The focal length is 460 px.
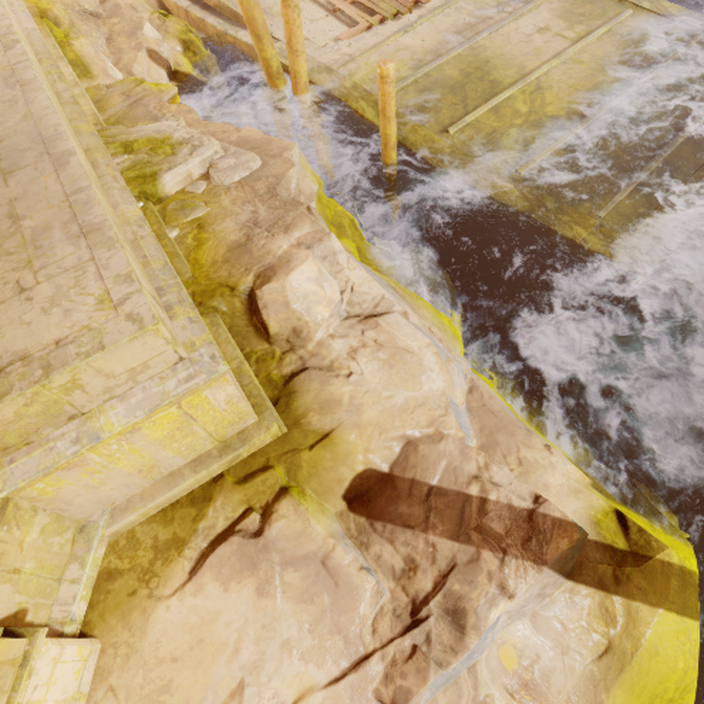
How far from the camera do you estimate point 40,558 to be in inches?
126

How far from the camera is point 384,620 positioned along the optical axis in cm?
335

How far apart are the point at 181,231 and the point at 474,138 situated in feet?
18.0

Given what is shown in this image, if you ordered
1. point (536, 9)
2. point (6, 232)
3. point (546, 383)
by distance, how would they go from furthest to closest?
point (536, 9)
point (546, 383)
point (6, 232)

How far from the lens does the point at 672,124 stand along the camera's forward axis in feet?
25.7

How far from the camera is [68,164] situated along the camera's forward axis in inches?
153

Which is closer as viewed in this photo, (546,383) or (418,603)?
(418,603)

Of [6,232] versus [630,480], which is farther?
[630,480]

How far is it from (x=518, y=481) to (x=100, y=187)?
4.49 m

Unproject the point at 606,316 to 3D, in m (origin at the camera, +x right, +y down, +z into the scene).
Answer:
(3.93, -0.54, 6.82)

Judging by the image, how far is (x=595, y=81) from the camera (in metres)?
8.64

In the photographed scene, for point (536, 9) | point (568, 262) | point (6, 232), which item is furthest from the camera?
point (536, 9)

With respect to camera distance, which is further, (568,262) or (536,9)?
(536,9)

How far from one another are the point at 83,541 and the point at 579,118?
9514 mm

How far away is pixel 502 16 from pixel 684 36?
3.73 meters

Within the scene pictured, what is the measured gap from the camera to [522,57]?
925cm

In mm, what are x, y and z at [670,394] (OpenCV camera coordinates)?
(4383, 594, 6020)

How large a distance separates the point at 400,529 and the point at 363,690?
1.11 metres

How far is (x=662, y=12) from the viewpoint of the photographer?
954cm

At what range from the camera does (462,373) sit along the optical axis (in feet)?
15.8

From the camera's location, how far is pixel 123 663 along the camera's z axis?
3.25 m

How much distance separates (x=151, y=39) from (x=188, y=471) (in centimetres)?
1048

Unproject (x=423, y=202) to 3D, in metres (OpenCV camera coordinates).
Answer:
(1.39, -2.85, 8.71)
